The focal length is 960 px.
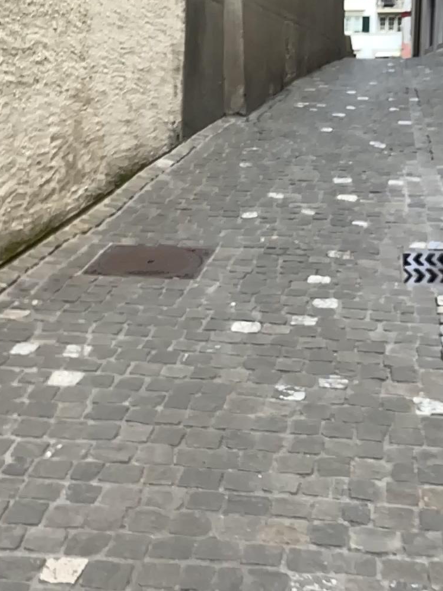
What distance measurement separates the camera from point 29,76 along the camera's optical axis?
14.1ft

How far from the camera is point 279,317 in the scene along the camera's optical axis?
359 centimetres

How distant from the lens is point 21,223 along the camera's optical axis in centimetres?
424

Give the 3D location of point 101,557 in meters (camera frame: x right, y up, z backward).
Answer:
(-0.27, -0.59, -2.16)

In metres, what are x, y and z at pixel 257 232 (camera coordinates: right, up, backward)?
(0.17, 0.31, -4.70)

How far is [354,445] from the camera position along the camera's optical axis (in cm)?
265

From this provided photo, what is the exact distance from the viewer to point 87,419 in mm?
2813

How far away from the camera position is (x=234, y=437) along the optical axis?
8.87 ft

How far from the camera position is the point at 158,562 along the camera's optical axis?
215 centimetres

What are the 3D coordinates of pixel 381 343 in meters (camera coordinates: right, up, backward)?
(0.56, -0.17, -3.34)

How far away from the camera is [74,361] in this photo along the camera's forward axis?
3211mm

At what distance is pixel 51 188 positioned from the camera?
458 cm
